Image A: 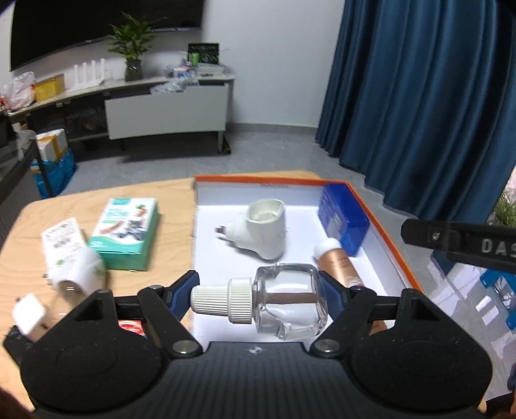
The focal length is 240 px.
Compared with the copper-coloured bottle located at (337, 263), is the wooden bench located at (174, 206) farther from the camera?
yep

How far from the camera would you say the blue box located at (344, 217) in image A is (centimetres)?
26.1 centimeters

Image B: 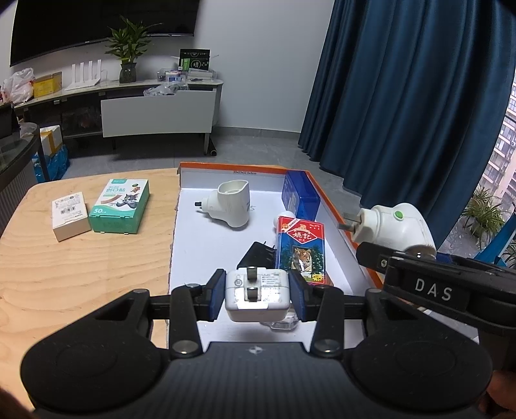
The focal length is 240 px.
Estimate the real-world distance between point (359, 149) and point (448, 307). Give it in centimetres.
130.8 centimeters

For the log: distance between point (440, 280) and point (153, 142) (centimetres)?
161.7 centimeters

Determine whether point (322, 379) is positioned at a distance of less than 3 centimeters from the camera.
nope

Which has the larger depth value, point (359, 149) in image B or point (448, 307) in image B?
point (359, 149) in image B

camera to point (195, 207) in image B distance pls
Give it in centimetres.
35.8 centimeters

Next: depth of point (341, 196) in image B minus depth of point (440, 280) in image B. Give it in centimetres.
120.2 centimeters

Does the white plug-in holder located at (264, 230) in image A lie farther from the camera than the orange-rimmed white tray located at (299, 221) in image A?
nope

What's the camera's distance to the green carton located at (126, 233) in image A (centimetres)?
23.7 centimeters

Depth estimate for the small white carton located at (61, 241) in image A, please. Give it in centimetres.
21.6 centimeters

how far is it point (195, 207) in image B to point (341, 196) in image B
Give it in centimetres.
108.8 centimeters

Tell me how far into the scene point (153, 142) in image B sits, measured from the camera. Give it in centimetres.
140.9 centimeters

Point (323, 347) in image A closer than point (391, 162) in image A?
yep

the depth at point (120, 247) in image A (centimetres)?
22.1 centimeters

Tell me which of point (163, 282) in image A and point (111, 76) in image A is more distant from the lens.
point (111, 76) in image A

